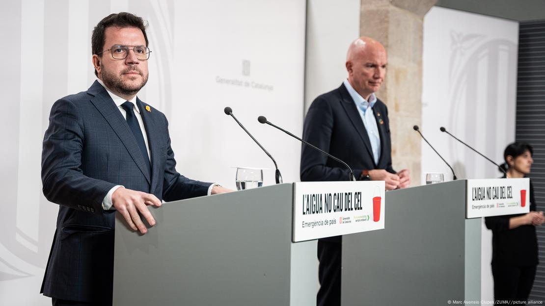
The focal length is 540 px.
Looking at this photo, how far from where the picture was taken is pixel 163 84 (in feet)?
11.3

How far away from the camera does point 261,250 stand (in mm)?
1426

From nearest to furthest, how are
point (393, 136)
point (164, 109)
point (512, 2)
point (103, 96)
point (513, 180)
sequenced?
point (103, 96), point (513, 180), point (164, 109), point (393, 136), point (512, 2)

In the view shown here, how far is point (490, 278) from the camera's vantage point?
5.58 m

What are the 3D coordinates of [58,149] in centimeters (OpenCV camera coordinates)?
(-67, -1, 168)

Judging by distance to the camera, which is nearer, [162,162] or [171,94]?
[162,162]

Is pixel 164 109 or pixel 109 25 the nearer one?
pixel 109 25

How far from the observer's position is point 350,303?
7.69 ft

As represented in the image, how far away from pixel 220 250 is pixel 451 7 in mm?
4875

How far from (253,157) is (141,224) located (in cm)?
259

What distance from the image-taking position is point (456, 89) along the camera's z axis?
5.29 meters

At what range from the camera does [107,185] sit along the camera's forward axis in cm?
158

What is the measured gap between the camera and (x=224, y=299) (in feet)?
4.80

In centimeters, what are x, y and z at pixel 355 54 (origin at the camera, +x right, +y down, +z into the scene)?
(49, -59, 318)

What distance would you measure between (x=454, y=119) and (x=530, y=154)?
934 millimetres

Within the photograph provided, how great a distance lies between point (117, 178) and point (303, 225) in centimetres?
70

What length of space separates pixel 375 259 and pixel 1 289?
183 centimetres

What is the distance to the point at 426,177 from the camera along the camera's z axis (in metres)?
2.62

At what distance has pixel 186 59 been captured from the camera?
3.60 m

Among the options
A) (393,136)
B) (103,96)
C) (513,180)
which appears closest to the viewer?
(103,96)

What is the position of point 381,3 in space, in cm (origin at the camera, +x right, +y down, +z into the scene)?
(87, -120, 427)

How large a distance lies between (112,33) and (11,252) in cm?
142

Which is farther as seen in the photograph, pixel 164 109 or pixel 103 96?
pixel 164 109
